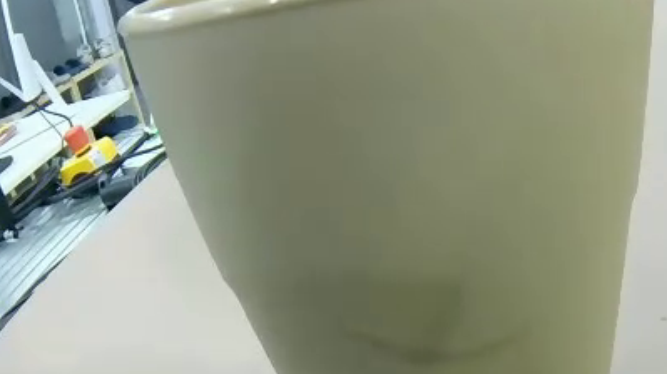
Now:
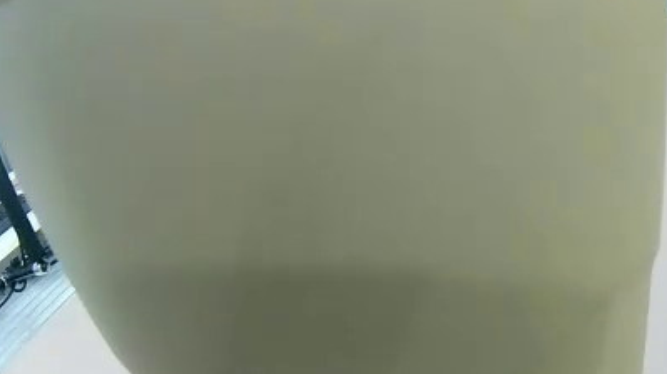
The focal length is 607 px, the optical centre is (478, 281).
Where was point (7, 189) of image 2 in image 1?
out of view
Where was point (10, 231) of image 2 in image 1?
out of view
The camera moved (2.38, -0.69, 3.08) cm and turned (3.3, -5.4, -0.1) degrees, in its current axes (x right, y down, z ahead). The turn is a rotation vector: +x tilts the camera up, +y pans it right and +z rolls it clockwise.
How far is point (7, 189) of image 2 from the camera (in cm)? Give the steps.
In image 1: out of view, so can't triangulate
Depth ≈ 53.6 cm
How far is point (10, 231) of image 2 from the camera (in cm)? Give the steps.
In image 1: out of view, so can't triangulate
Depth ≈ 78.1 cm
